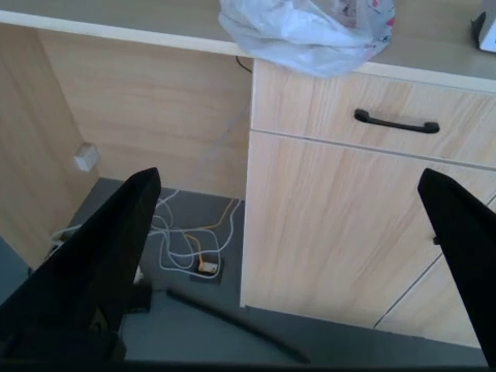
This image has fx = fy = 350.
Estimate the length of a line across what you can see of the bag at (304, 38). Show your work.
Physical span ≈ 20.6 cm
Edge pixels: (234, 38), (390, 38)
Apparent span = 390 - 234 = 156 px
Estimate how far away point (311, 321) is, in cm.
113.7
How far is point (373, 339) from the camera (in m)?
1.113
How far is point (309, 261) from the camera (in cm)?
84.7
